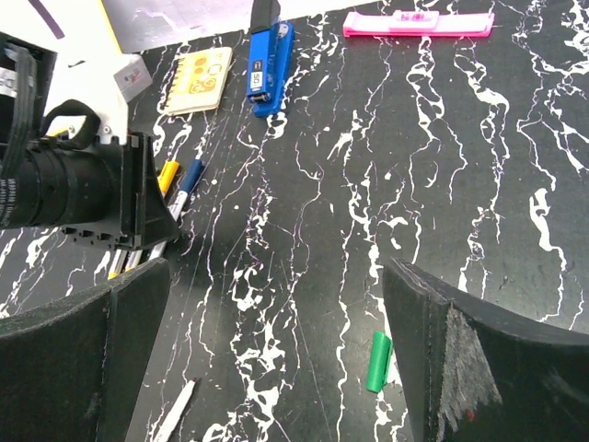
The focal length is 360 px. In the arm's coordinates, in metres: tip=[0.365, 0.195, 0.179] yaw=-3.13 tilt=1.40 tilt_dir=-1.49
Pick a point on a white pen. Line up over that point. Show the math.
White pen: pixel (190, 179)
Going straight down, the gripper lands at: (355, 338)
Offset right in the image ≈ -0.166 m
Offset up in the image ≈ 0.185 m
Image right, in the arm's axes = (cos(yaw), sin(yaw)) = (cos(-3.13), sin(-3.13)) = (-1.000, -0.012)
Image up, in the arm's axes = (-sin(yaw), cos(yaw)) = (0.012, -1.000)
Move = offset right × image right + offset up × image up = -0.166 × (-1.000, -0.012) + 0.185 × (0.012, -1.000) = (0.168, -0.183) m
New position = tip + move = (0.365, 0.195) + (0.168, -0.183) = (0.533, 0.012) m
Distance to move = √(0.168² + (-0.183)²) = 0.248 m
Lined up already (within 0.02 m)? 0.248 ≥ 0.02, so no
